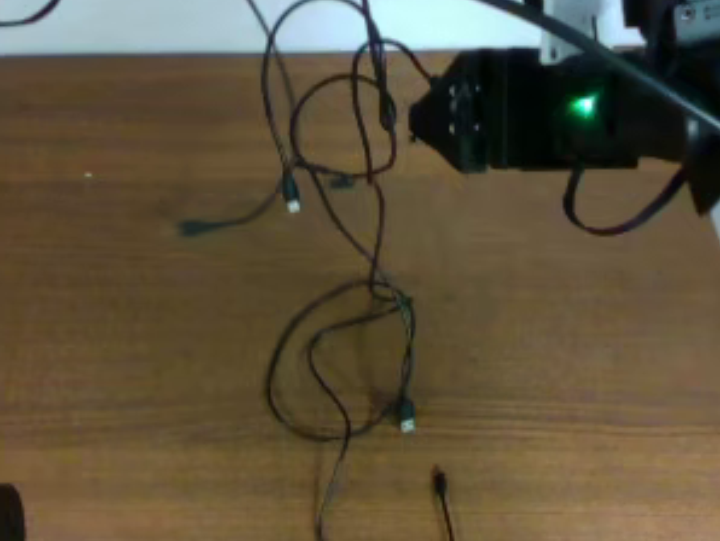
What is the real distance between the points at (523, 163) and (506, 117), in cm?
2.8
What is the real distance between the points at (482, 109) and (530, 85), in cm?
2.9
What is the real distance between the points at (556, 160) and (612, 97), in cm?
6.4
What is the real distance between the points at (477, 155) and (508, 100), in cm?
4.0
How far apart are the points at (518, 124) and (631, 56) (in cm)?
6.9
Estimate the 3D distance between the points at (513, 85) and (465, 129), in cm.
3.7
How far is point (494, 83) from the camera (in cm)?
61.4
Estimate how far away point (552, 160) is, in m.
0.634
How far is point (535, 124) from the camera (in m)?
0.622
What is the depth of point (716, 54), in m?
0.485
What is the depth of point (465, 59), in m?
0.622
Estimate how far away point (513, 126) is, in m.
0.612
